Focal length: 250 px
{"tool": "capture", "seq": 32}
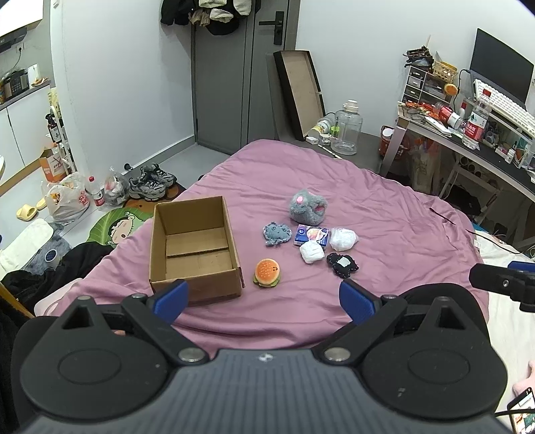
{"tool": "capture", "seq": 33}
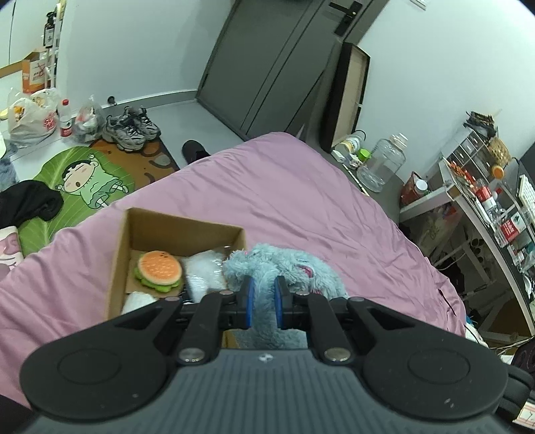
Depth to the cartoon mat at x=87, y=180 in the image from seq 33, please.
approx. 80.9 cm
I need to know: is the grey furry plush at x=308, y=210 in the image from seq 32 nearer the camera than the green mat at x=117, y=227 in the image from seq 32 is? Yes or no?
yes
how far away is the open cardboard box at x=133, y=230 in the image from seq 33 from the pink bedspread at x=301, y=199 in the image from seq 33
approx. 36.0 cm
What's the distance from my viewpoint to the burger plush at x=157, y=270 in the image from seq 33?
approx. 28.8 cm
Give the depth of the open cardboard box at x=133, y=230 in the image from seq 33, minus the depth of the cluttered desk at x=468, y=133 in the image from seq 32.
-28.7 cm
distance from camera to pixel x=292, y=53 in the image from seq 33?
approx. 104.6 cm
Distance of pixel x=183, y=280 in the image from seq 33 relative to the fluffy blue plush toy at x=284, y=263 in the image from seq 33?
approx. 21.0 cm
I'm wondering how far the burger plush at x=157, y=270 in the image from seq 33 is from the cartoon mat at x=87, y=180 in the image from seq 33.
approx. 81.4 cm
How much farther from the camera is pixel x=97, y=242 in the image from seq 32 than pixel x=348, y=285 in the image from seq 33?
55.2 cm
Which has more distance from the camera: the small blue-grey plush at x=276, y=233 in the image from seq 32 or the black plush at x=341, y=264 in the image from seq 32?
the small blue-grey plush
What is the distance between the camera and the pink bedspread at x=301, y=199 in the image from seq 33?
approx. 54.3 cm
